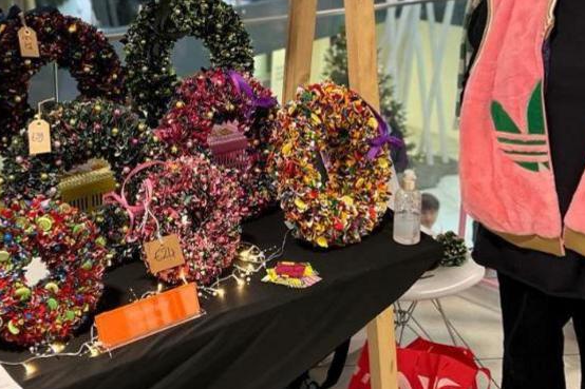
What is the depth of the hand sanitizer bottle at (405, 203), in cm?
198.7
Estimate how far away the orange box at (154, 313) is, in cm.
164.2
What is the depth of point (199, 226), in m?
1.801
